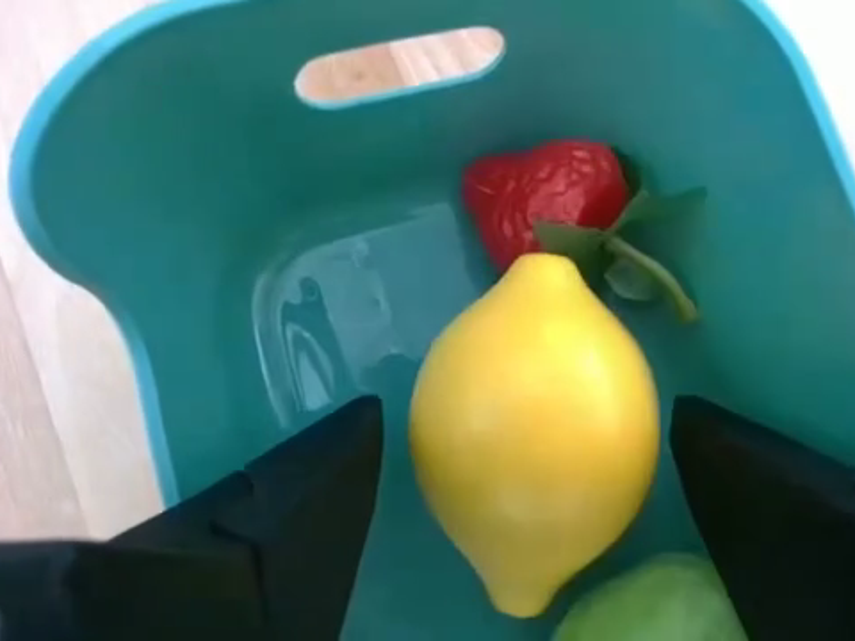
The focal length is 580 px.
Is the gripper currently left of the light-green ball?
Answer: yes
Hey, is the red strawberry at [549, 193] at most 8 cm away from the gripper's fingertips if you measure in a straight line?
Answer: yes
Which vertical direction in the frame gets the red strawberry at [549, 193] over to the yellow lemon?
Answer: down
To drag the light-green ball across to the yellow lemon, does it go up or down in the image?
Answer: up
